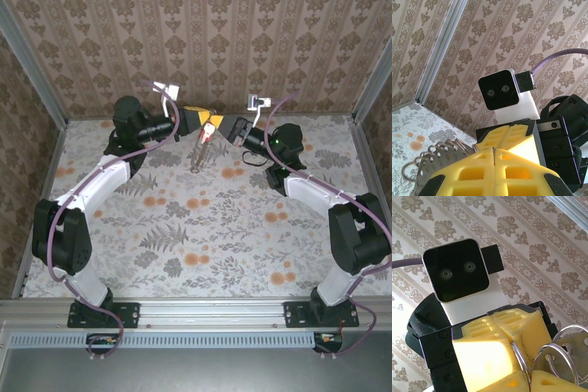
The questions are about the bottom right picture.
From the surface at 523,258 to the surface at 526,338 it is 64 centimeters.
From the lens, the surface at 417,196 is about 76 centimeters away.
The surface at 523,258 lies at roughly 72 centimeters from the camera.
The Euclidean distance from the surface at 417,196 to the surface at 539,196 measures 38 centimeters.
